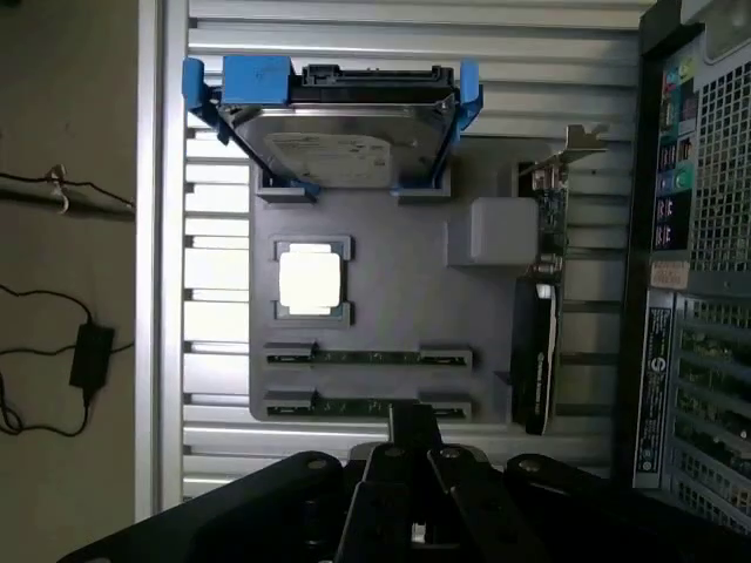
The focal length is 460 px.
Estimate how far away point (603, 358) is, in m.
0.34
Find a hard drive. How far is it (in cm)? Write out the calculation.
Location: (326, 126)
Edges: (208, 123), (460, 130)
Span in the image = sqrt((460 - 208)^2 + (130 - 123)^2) = 252 px
Actual span: about 11.2 cm
Depth = focal length * actual span / span in the image = 460 * 11.2 / 252 = 20.4 cm
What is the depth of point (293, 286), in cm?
32.2
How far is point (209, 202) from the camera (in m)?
0.34
